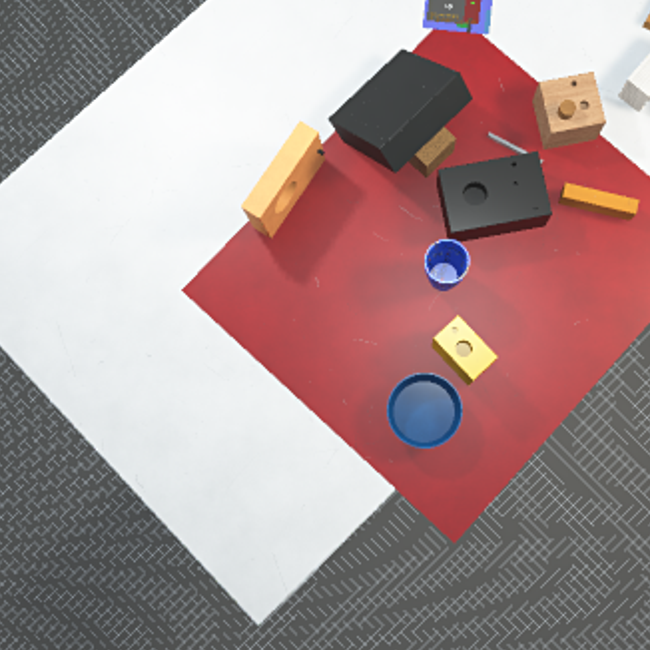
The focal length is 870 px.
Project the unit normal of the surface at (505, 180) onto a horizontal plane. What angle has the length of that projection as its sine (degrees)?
1 degree.
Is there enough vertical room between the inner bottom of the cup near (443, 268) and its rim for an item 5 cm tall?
Yes.
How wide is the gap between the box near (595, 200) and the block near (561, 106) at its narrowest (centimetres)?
6 cm.
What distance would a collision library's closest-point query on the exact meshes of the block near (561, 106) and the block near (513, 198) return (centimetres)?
3 cm.
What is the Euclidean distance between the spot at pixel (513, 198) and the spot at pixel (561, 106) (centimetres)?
12 cm.
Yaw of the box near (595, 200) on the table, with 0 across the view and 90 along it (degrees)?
15 degrees.
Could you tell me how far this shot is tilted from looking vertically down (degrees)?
10 degrees.
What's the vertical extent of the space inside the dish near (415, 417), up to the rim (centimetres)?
3 cm.
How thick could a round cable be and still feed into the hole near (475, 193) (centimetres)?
3 cm.
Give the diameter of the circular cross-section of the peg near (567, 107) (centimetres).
2 cm.
